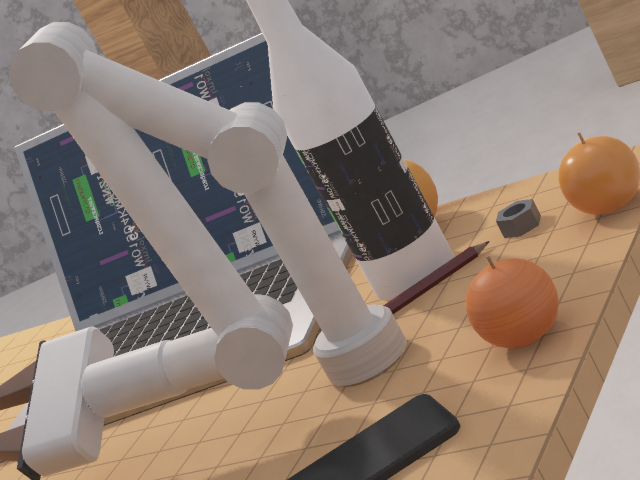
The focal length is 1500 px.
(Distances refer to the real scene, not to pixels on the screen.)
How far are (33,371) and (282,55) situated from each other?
327 mm

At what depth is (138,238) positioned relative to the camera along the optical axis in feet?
5.059

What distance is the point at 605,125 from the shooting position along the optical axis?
3589 millimetres

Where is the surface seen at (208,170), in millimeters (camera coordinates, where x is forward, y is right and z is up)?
(1506, -112, 70)

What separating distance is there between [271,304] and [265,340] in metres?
0.046

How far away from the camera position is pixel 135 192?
109.5 centimetres

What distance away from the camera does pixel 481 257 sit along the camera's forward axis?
125.4cm

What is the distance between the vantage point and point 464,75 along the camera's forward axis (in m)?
4.471

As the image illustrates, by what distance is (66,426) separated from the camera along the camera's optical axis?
3.780ft

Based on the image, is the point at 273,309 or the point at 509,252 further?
the point at 509,252

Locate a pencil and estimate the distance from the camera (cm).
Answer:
(435, 277), 124.4 cm

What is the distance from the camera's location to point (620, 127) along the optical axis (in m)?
3.529

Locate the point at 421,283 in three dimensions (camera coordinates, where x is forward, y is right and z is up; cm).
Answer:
(124.2, 8.4, -3.6)

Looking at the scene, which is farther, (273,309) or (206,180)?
(206,180)

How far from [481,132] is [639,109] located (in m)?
0.542

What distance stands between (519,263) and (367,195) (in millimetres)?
205

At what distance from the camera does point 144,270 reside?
1541 mm

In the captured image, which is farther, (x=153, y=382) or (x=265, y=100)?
(x=265, y=100)
